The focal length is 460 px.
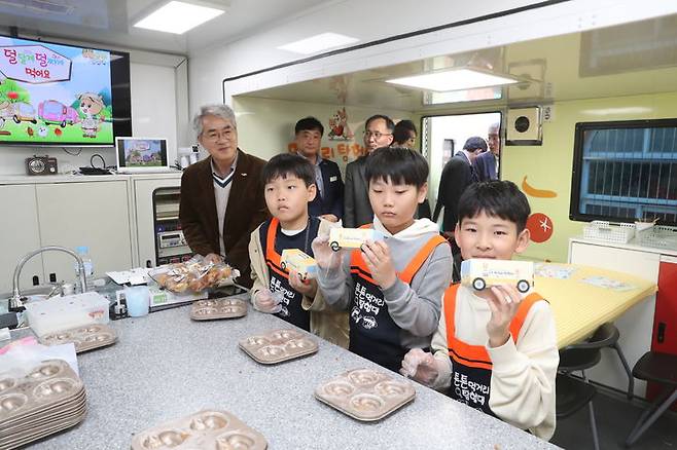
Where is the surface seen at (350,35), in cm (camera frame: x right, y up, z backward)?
(7, 108, -259)

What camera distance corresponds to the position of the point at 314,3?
2777mm

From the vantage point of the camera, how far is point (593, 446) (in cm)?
258

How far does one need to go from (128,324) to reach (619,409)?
120 inches

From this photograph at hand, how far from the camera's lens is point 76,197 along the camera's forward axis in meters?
3.81

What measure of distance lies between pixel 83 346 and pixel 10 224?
8.70 feet

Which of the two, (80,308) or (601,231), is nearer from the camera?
(80,308)

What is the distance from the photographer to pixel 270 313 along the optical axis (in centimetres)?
193

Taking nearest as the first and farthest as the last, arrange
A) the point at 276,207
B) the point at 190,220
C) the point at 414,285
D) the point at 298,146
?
the point at 414,285 < the point at 276,207 < the point at 190,220 < the point at 298,146

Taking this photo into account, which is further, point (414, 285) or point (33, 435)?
point (414, 285)

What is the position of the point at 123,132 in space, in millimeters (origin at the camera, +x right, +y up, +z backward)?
(-2056, 893, -4367)

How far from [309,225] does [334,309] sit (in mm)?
403

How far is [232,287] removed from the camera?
2.30 m

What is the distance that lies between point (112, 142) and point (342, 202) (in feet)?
7.40

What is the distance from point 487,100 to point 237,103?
2.21 metres

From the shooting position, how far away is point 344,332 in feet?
6.57

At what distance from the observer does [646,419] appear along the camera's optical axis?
274cm

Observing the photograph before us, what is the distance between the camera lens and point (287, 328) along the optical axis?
174cm

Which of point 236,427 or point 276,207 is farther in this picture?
point 276,207

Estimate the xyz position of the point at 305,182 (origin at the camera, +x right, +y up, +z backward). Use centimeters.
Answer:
(-14, 18, -197)

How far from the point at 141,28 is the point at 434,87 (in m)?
2.37

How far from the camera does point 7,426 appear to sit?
1.01 m

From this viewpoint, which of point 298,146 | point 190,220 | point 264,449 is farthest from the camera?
point 298,146
